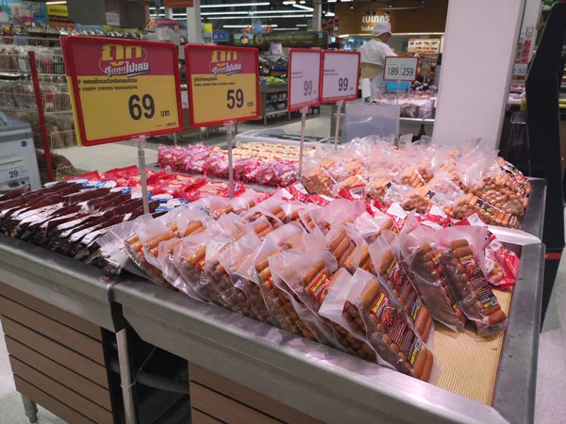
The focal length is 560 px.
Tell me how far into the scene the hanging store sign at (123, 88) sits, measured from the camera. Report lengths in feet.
Depth: 4 feet.

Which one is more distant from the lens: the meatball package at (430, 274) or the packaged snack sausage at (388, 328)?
The farther one is the meatball package.

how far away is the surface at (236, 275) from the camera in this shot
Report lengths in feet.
The surface at (236, 275) sits about 4 feet away.

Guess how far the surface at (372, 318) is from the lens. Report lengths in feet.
Estimated at 4 feet.

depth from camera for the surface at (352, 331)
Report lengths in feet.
Depth: 4 feet.

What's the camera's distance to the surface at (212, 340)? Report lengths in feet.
Its depth is about 4 feet.

